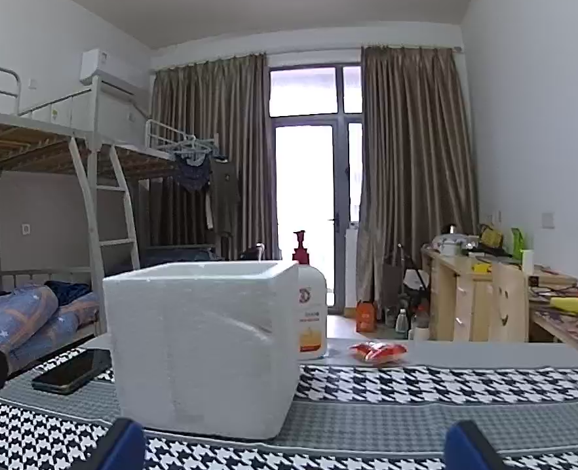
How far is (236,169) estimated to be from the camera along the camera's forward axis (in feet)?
13.223

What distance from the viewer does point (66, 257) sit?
3.077m

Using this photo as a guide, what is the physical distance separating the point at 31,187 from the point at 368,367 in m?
3.102

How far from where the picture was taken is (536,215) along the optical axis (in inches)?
84.37

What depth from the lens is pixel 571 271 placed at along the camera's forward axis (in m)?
1.639

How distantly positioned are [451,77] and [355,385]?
3968mm

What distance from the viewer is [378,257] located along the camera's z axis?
12.379 feet

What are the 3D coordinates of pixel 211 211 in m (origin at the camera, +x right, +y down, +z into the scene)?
(-0.715, -0.230, 3.693)

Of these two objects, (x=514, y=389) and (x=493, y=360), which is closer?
(x=514, y=389)

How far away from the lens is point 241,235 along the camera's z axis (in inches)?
161.05

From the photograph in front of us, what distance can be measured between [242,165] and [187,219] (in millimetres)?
821

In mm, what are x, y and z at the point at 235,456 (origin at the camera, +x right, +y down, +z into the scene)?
(-51, 202, 328)

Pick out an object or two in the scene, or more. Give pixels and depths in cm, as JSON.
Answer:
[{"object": "small soft red packet", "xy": [377, 351], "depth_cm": 56.8}, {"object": "pump bottle", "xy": [310, 307], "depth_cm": 59.4}]

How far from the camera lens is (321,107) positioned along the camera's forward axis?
13.544 ft

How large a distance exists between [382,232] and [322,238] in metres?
0.650

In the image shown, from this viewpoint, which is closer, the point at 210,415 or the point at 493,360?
the point at 210,415

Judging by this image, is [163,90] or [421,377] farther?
[163,90]

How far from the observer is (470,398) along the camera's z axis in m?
0.430
